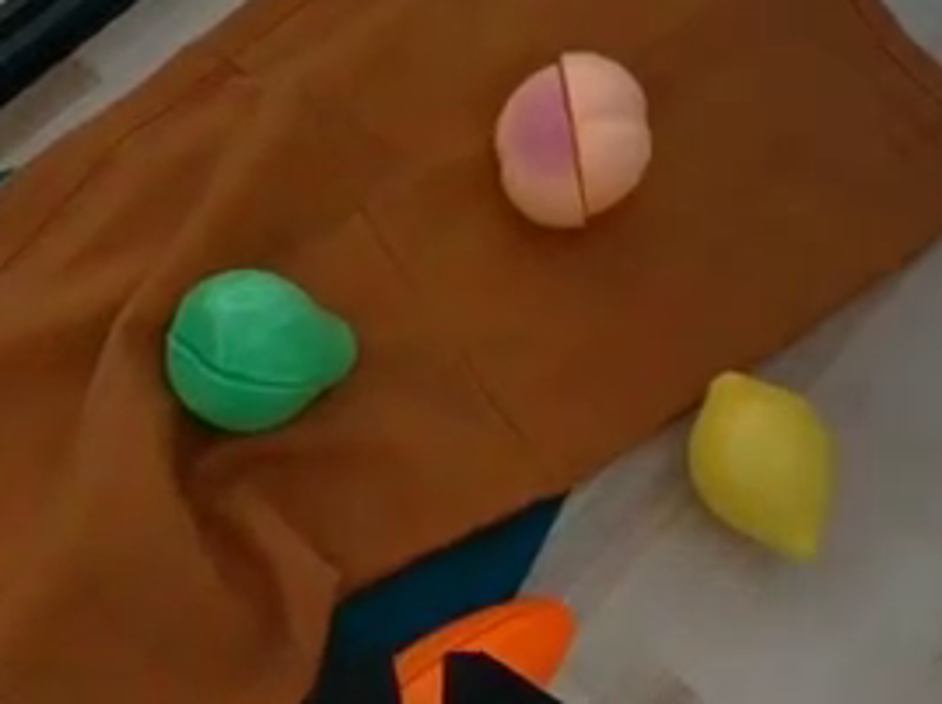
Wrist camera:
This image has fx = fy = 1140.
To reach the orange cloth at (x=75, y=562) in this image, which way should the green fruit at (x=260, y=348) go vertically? down
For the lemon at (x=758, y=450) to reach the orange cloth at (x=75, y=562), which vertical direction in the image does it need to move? down
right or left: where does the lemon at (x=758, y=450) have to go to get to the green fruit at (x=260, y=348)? left
